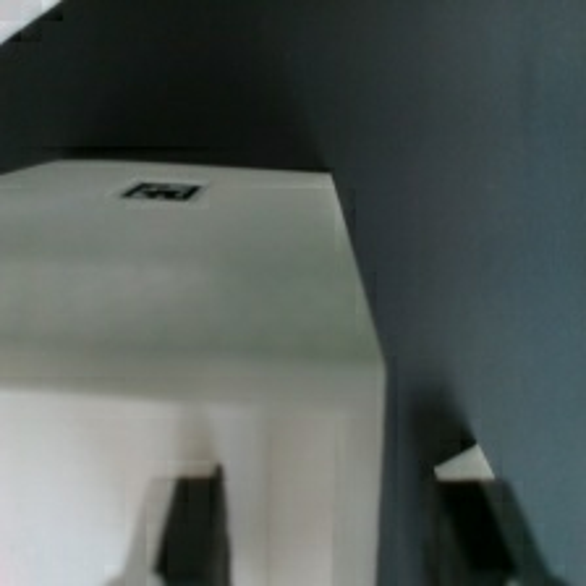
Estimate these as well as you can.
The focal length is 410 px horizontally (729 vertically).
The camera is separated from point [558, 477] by 7.6 in.
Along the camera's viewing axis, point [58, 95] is 6.8 in out.
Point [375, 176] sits 6.9 in from the camera.
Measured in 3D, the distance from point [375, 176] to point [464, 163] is 1.5 in.
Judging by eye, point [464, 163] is 6.8 in from the camera.
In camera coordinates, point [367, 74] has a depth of 6.6 in.
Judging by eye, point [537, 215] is 6.9 in from the camera.
